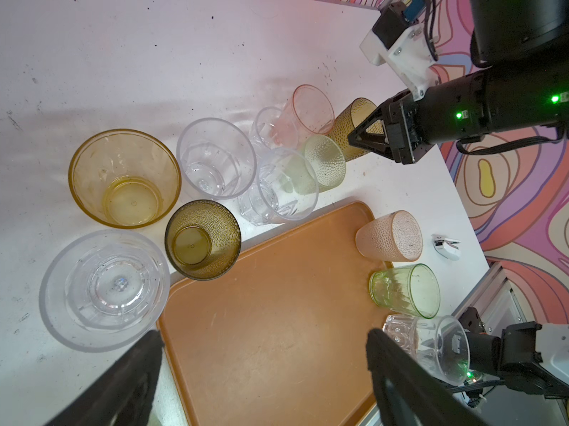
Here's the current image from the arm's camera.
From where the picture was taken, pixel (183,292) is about 0.27 m away.
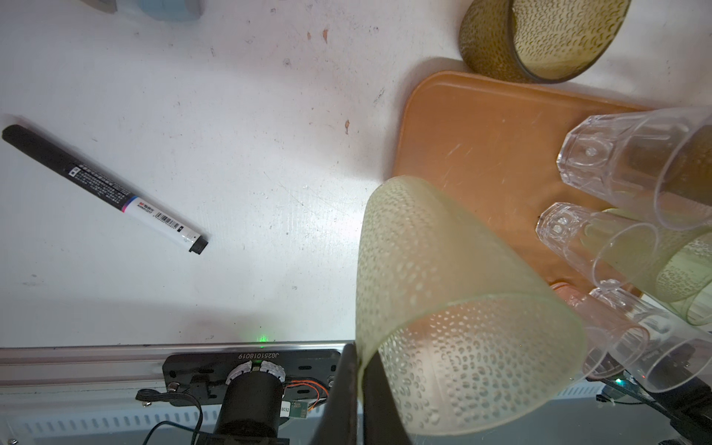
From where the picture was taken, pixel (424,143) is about 0.23 m away.
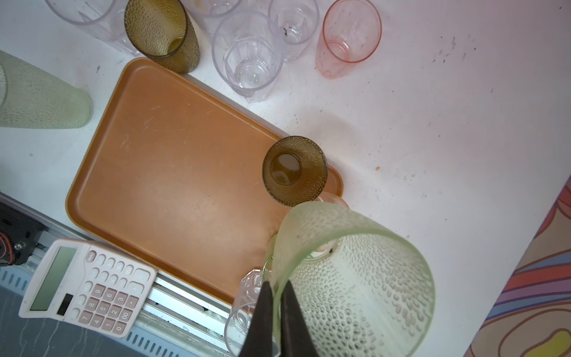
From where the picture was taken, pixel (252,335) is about 0.06 m away.
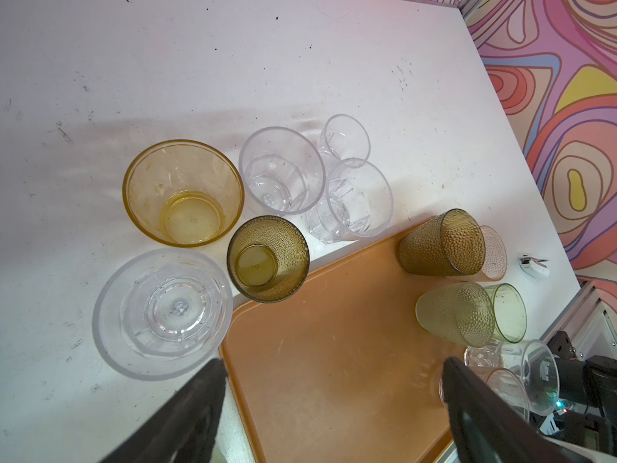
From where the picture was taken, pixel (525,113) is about 0.59 m away.
